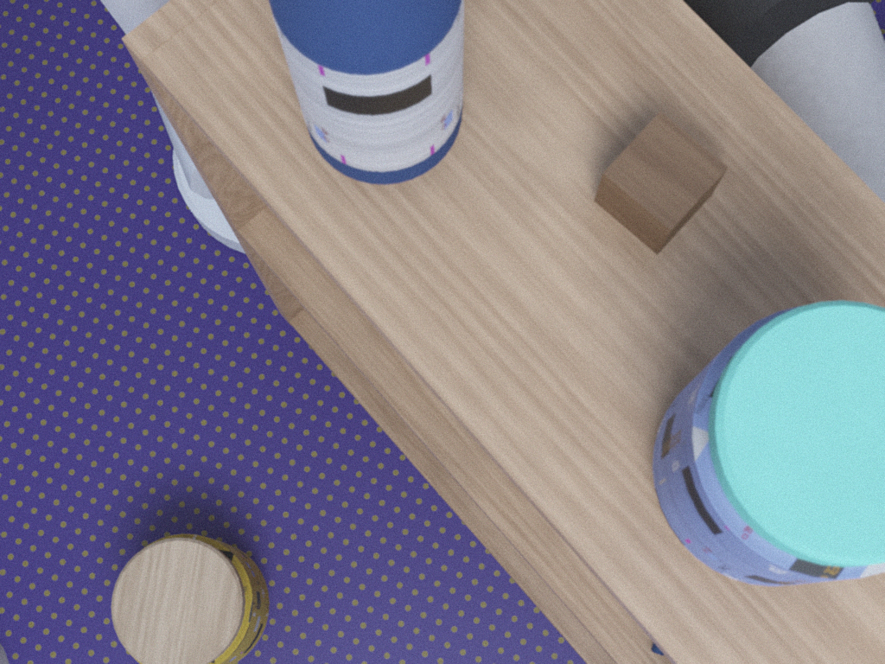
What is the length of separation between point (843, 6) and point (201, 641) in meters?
0.520

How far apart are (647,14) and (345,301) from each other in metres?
0.267

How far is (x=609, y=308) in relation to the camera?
47.7 cm

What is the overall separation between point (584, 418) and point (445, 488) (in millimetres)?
451

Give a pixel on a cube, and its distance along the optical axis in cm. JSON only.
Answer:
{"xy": [658, 182], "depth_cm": 45.4}

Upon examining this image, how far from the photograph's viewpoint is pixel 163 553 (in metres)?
0.814

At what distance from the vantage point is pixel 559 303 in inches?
18.78

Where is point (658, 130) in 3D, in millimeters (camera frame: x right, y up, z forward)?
(76, 70, 458)

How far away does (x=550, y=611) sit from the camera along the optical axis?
0.891 meters

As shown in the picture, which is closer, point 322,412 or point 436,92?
point 436,92

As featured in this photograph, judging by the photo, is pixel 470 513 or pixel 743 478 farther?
pixel 470 513

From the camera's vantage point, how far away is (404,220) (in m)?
0.485

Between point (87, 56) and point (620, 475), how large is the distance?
68.0 centimetres

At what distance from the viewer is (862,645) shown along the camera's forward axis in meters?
0.450

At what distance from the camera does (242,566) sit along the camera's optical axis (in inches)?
32.71

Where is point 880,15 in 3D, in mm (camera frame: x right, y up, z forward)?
(334, 241, 995)

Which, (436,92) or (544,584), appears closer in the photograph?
(436,92)

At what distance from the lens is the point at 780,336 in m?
0.366
